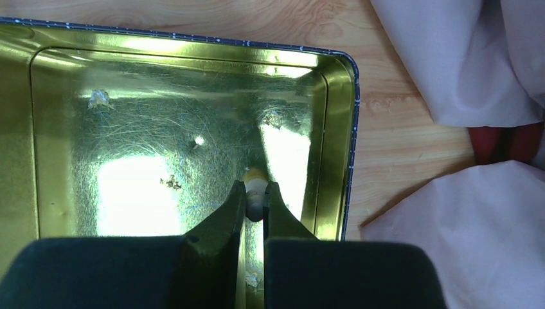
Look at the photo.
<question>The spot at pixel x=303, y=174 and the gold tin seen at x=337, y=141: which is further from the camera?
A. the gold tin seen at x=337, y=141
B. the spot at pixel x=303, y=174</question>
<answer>B</answer>
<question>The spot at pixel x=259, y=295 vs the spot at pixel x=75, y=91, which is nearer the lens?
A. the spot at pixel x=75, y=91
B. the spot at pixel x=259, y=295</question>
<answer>B</answer>
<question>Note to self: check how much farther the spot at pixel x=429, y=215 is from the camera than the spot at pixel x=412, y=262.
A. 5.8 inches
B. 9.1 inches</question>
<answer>A</answer>
